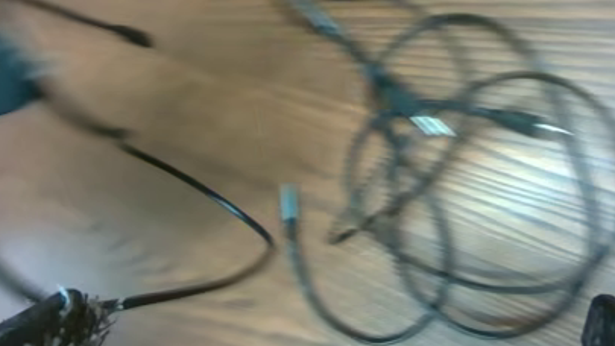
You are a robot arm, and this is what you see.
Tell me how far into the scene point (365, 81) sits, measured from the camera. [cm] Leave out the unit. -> 35.9
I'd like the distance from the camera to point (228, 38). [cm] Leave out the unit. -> 42.5
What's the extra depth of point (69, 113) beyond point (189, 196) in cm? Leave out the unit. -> 8.8
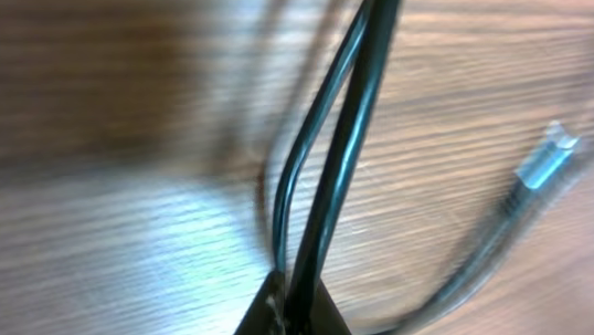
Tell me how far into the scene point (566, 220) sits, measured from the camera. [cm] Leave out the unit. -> 17.9
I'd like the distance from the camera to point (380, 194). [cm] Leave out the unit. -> 12.9
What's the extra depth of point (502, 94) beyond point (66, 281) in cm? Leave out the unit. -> 2.2
